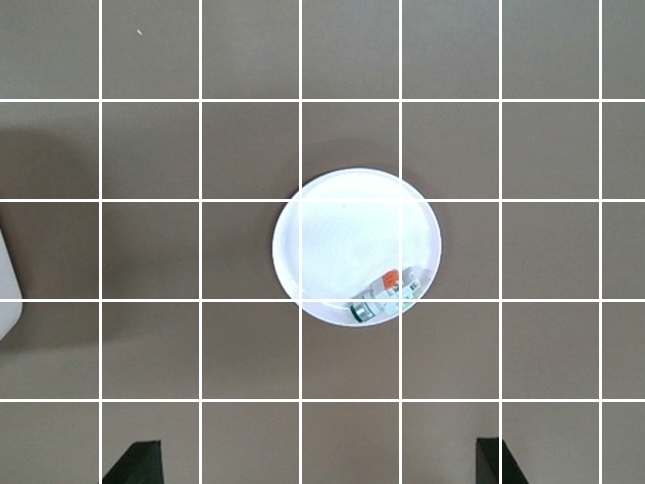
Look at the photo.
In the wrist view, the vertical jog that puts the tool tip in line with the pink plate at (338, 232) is 1.4 inches up.
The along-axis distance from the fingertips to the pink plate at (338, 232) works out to 17.1 inches.
